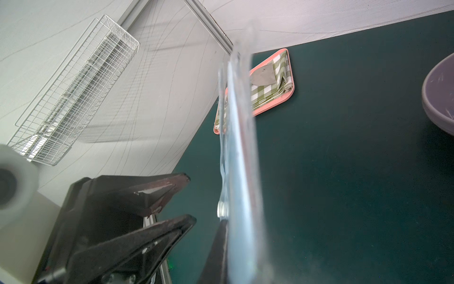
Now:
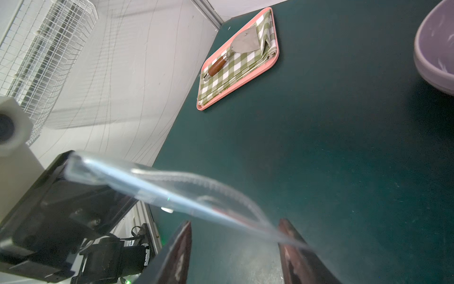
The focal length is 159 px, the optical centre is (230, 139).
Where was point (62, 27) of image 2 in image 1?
[108, 57]
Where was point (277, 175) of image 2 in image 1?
[293, 203]
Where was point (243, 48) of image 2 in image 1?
[260, 82]
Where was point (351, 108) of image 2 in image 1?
[365, 144]
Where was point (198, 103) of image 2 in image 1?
[215, 127]
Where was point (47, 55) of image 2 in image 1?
[92, 80]
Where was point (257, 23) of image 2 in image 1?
[274, 61]
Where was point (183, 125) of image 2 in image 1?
[199, 147]
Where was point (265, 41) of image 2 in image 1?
[282, 77]
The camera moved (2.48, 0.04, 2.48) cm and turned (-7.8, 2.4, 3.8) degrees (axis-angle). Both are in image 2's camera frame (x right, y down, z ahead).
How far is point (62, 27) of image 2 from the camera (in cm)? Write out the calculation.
Match in image 1: (108, 57)
Lens distortion: small, but non-square pixels can throw off triangulation
Estimated depth ≈ 40.0 cm
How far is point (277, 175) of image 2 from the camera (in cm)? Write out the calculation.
Match in image 1: (293, 203)
Lens distortion: small, but non-square pixels can throw off triangulation
Estimated depth ≈ 28.4 cm
